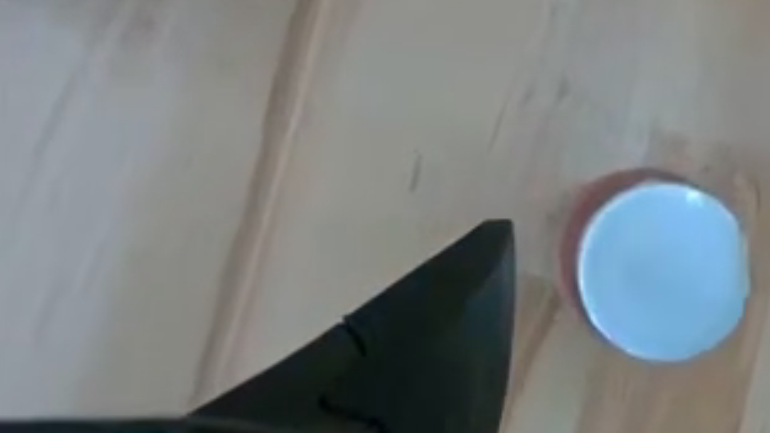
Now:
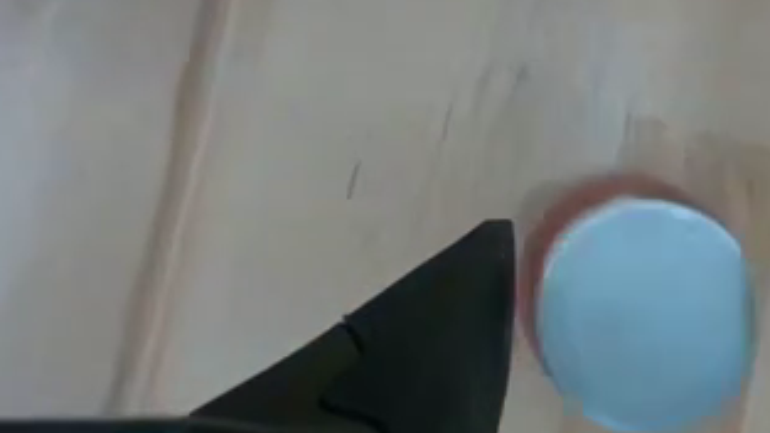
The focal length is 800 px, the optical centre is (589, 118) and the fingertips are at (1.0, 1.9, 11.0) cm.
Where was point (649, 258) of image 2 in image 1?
[665, 231]
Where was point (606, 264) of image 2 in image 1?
[630, 234]
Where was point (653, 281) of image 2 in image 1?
[671, 248]
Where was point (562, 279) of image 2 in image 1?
[601, 244]
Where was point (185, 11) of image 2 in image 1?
[277, 29]
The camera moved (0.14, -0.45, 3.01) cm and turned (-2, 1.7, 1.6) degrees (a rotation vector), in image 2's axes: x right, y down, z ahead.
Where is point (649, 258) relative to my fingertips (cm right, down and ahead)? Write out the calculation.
Same point in image 1: (665, 231)
Lens distortion: small
Without the rotation = (665, 231) rotated by (2, -1.7, -1.6) degrees = (644, 201)
Disparity in y = 201 − 258 = -57 px
Pixels from centre = 201 − 118 = 83 px
Depth = (focal length × move down − pixels from centre × move ahead) ÷ disparity = (800 × (-0.45) − 83 × 3.01) ÷ (-57) = (-360 − 249.83) ÷ (-57) = -609.83 ÷ (-57) = 10.7 cm
Right of the camera = (x − centre x) × depth ÷ focal length = (649 − 589) × 10.7 ÷ 800 = 0.8 cm
Down from the camera = (y − centre y) × depth ÷ focal length = (258 − 118) × 10.7 ÷ 800 = 1.9 cm
Offset = (right, down, depth) − fingertips = (0.8, 1.9, 10.7) − (1.0, 1.9, 11.0) = (-0.2, 0.0, -0.3) cm
Between the fingers? yes
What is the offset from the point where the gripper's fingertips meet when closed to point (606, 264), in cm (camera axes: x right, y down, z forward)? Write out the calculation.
Same point in image 1: (630, 234)
Lens distortion: small
Without the rotation = (630, 234) rotated by (2, -1.7, -1.6) degrees = (609, 205)
Disparity in y = 205 − 264 = -59 px
Pixels from centre = 205 − 118 = 87 px
Depth = (focal length × move down − pixels from centre × move ahead) ÷ disparity = (800 × (-0.45) − 87 × 3.01) ÷ (-59) = (-360 − 261.87) ÷ (-59) = -621.87 ÷ (-59) = 10.5 cm
Right of the camera = (x − centre x) × depth ÷ focal length = (606 − 589) × 10.5 ÷ 800 = 0.2 cm
Down from the camera = (y − centre y) × depth ÷ focal length = (264 − 118) × 10.5 ÷ 800 = 1.9 cm
Offset = (right, down, depth) − fingertips = (0.2, 1.9, 10.5) − (1.0, 1.9, 11.0) = (-0.8, 0.0, -0.5) cm
Between the fingers? yes
